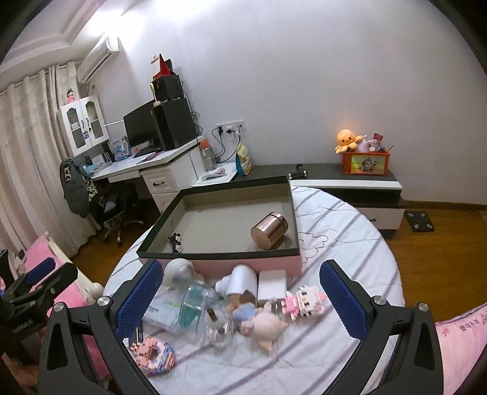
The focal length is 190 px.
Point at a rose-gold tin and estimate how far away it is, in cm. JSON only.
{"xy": [269, 230], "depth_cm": 30.0}
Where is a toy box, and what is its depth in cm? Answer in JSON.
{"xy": [365, 163], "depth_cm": 99.9}
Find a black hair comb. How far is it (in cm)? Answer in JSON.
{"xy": [176, 241], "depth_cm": 37.9}
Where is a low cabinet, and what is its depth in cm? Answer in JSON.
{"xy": [344, 182], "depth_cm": 102.2}
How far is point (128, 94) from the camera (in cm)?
148.3
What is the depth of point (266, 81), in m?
1.11
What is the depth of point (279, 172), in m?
1.31
